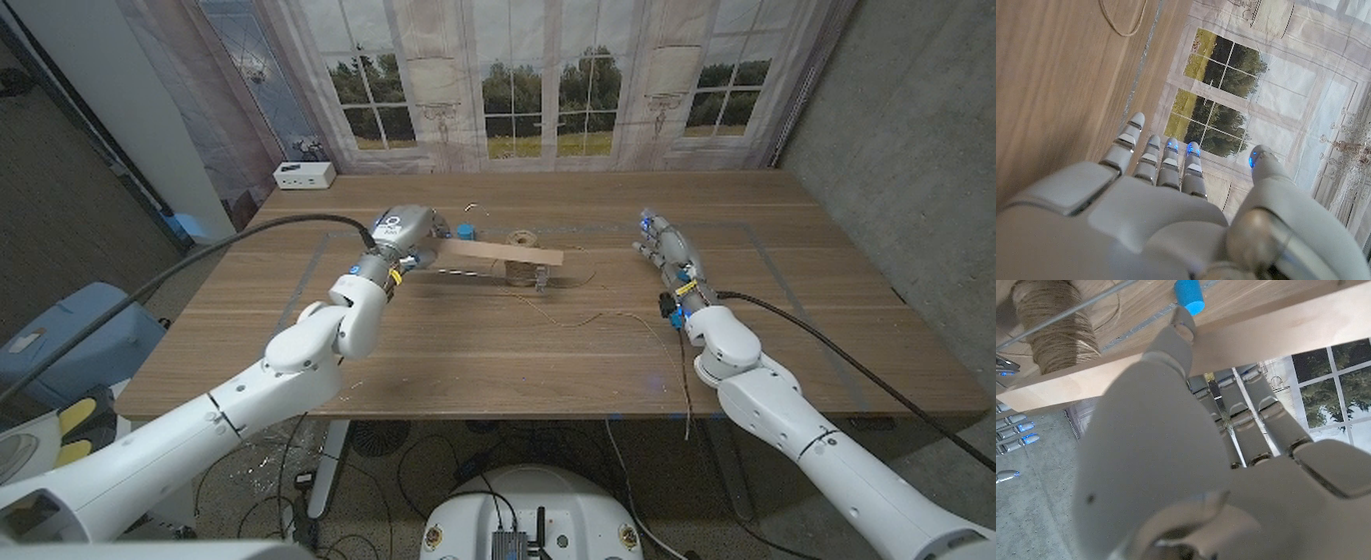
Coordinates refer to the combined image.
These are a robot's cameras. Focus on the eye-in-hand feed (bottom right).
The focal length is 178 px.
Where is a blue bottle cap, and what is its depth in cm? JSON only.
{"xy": [1189, 296], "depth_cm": 26.3}
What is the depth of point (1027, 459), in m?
0.770
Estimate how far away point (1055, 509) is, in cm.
81.7
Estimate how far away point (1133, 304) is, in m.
0.279
